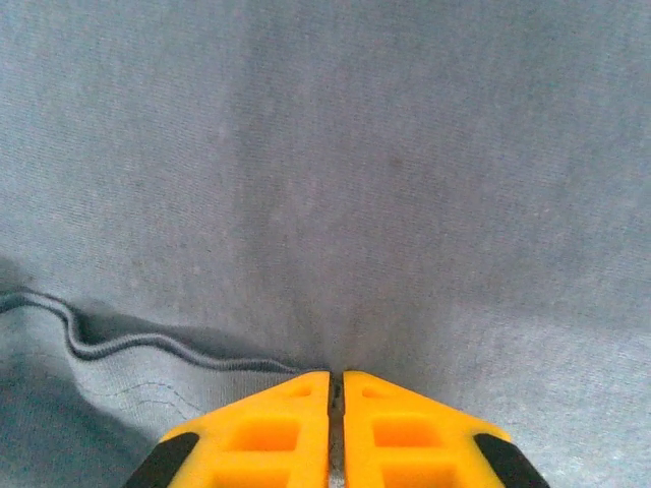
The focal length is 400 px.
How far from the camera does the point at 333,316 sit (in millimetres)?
88

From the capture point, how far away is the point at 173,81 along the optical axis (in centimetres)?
7.5

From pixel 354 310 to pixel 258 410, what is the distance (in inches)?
1.10

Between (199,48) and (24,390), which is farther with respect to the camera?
(24,390)

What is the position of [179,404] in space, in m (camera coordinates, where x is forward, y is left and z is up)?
(0.096, 0.037, -0.039)

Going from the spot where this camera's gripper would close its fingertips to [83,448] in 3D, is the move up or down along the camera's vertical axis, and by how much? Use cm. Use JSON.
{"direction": "down", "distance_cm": 1.7}

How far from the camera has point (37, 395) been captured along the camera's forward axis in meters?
0.100

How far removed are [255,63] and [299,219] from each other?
0.030 m

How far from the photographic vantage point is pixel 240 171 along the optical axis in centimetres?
7.9

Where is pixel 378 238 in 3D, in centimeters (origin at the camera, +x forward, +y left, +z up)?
(8.0, -1.0, 0.1)

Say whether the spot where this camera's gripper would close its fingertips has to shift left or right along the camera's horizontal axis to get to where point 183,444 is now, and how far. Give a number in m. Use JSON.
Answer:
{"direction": "left", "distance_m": 0.024}

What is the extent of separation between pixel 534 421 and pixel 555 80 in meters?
0.072

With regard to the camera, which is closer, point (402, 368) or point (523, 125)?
point (523, 125)

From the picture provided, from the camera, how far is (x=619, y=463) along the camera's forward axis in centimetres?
9.0

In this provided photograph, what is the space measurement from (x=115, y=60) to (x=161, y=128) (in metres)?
0.015

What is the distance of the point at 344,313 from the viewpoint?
0.087 metres

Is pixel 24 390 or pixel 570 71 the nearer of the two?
pixel 570 71

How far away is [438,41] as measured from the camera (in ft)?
0.216

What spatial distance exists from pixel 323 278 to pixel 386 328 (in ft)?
0.058

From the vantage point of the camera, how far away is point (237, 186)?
8.0cm

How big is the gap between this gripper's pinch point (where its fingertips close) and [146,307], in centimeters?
4.9

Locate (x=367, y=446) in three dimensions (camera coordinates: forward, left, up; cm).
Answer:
(6.0, -0.6, -3.1)

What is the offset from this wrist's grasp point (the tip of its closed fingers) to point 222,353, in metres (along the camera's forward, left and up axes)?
(0.003, 0.027, 0.009)

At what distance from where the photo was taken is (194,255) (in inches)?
3.45

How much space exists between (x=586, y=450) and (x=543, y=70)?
0.273 feet
